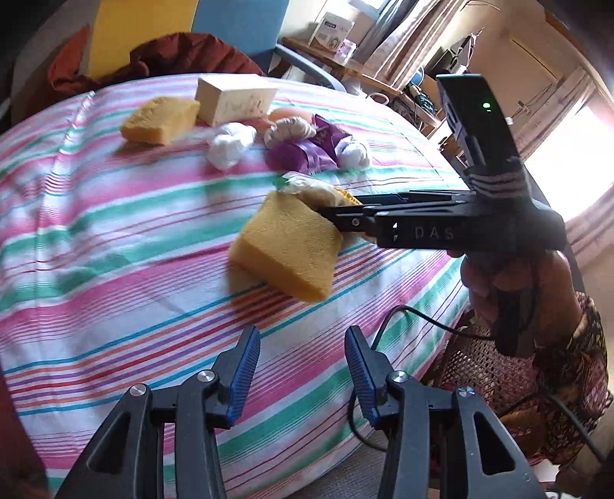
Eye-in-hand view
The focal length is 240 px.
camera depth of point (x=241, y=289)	15.0 centimeters
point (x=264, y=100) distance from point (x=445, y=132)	231.3 centimeters
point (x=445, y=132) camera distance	169.4 centimeters
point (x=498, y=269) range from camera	10.8 centimeters
